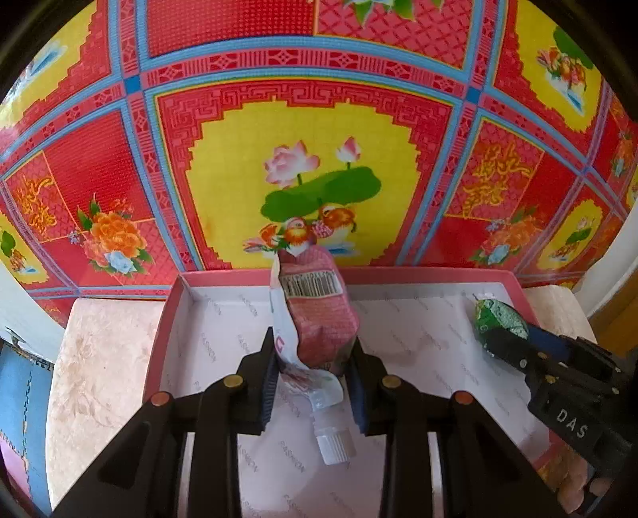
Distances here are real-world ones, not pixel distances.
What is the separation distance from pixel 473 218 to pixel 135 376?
0.833 feet

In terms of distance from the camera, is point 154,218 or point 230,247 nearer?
point 154,218

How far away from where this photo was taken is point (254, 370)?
3.39 inches

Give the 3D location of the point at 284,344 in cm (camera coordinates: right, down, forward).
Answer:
(-1.0, 2.9, 9.4)

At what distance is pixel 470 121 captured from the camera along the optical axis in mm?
80

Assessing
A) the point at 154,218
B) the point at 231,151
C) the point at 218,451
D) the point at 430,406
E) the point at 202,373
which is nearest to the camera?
the point at 218,451

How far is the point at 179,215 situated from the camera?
11.5 centimetres

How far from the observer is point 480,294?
183 millimetres

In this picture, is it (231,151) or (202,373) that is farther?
(202,373)

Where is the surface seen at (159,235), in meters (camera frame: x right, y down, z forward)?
(-0.088, -0.021, 0.123)

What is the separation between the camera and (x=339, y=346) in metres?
0.093

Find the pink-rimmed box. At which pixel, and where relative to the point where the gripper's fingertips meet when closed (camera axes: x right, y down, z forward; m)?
(171, 303), offset (-0.088, -0.015, 0.008)

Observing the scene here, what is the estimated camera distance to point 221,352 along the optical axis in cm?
14.7

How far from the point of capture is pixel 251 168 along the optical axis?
101 millimetres

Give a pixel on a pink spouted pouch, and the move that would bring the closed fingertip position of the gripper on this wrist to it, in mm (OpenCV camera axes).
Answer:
(317, 314), offset (3, -18, -37)

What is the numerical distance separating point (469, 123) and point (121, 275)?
23.9 cm

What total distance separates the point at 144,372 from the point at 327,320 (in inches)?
5.46

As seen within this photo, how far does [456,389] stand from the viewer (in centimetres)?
13.5
